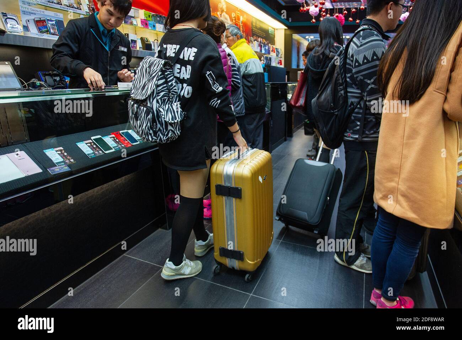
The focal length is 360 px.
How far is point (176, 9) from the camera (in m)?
1.61
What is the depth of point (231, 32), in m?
2.83
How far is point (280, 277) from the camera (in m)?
1.94
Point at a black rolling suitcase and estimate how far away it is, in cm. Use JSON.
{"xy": [310, 195], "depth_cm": 221.9}
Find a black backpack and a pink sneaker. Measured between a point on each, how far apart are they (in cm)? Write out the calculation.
Black backpack: pixel (334, 99), depth ≈ 176.7 cm
Pink sneaker: pixel (399, 303), depth ≈ 163.5 cm
Difference across the image ≈ 98.7 cm
Depth difference = 176.7 − 163.5 = 13.2 cm
Total distance = √(difference across the image² + depth difference²) = √(98.7² + 13.2²) = 99.6 cm
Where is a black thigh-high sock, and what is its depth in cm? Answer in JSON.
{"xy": [183, 226], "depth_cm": 181.9}
